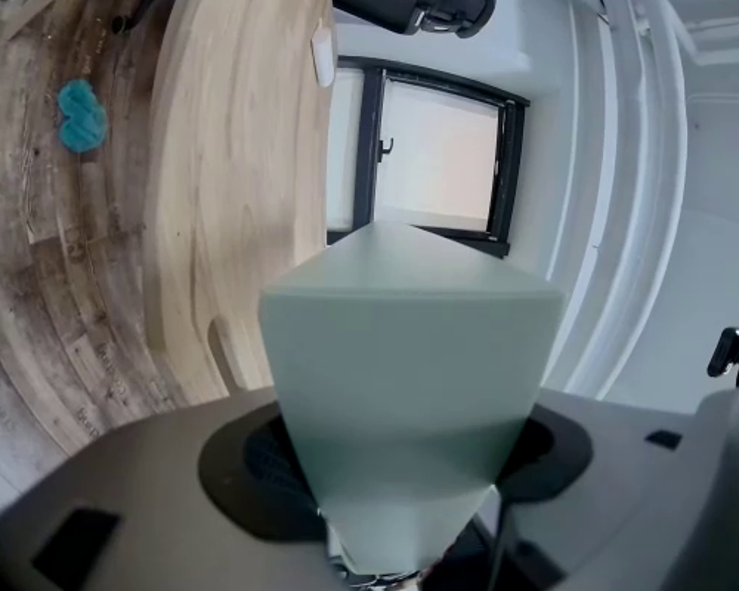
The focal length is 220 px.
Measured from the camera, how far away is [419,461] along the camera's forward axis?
72mm

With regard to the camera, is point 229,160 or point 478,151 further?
point 478,151

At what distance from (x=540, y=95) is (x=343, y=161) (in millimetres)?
1086

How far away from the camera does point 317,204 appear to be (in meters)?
0.576

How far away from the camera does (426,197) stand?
104.9cm

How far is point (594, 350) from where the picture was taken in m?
0.758

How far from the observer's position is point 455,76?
716 millimetres

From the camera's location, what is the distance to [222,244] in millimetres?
179

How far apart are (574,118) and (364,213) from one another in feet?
3.826

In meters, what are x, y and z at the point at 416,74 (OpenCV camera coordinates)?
(0.194, -1.037, 0.743)

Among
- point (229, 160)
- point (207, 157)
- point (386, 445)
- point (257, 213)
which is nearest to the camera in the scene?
point (386, 445)

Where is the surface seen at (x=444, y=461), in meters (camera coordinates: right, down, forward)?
(0.026, 0.063, 0.072)

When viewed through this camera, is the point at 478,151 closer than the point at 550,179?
No

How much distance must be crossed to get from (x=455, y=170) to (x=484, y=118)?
1.120 feet

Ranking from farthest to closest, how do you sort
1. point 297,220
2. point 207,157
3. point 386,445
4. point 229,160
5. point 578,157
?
1. point 578,157
2. point 297,220
3. point 229,160
4. point 207,157
5. point 386,445

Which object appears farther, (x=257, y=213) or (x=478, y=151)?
(x=478, y=151)

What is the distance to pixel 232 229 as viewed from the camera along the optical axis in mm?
194

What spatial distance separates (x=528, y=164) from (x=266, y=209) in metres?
1.293

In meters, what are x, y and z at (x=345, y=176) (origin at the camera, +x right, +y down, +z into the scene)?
(-0.125, -0.561, 0.971)

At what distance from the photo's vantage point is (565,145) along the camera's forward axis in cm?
67.7

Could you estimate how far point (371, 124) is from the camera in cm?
85.6

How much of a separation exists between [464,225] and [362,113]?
78.2 centimetres

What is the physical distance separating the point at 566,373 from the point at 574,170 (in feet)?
3.395
